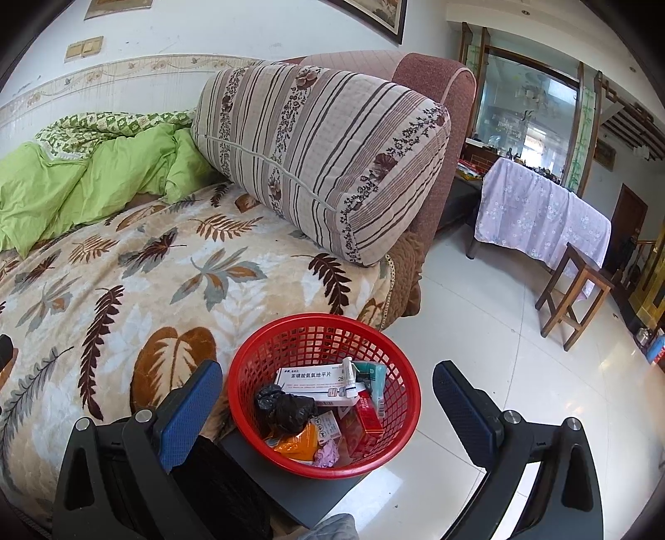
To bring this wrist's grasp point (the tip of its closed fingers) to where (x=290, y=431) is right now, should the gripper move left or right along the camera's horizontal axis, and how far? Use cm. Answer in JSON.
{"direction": "left", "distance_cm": 4.3}

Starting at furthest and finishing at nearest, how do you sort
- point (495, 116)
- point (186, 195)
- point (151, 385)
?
point (495, 116), point (186, 195), point (151, 385)

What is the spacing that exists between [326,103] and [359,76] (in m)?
0.08

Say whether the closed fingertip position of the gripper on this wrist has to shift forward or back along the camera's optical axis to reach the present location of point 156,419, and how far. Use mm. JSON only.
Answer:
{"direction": "back", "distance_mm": 69}

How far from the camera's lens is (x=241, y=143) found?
0.55 meters

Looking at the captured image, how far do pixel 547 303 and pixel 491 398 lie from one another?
1103mm

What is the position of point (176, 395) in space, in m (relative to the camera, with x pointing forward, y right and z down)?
(0.075, -0.056, 0.040)

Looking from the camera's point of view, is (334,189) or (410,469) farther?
(410,469)

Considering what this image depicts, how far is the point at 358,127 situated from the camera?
341 millimetres

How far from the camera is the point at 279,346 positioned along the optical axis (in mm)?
324

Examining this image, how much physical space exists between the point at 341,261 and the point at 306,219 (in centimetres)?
10.5

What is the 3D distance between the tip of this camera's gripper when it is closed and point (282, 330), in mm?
196

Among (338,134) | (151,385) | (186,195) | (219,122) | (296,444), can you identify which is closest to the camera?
(151,385)

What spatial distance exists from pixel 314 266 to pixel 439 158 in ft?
0.93

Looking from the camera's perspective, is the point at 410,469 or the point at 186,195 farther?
the point at 186,195

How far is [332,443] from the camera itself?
278 millimetres

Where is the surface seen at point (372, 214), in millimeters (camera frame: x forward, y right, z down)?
(364, 65, -106)

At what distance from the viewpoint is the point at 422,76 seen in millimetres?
450

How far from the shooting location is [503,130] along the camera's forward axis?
2.13 metres

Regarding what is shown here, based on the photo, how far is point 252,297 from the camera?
35.5 cm

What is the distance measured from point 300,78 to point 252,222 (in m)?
0.34

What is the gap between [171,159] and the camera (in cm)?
65.0

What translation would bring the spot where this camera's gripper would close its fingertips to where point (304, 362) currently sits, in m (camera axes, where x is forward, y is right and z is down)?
(0.236, -0.036, 0.076)

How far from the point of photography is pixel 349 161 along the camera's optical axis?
0.36 metres

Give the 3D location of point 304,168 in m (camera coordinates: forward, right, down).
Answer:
(0.430, -0.044, -0.216)

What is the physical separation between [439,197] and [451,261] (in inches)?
38.84

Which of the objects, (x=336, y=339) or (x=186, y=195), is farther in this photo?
(x=186, y=195)
